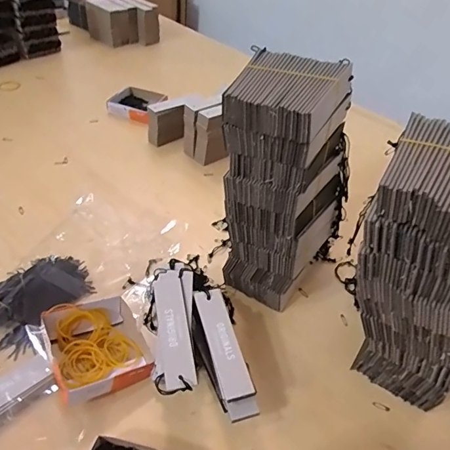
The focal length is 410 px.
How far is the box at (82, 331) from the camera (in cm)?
48.4
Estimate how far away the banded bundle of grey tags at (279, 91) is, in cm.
44.5
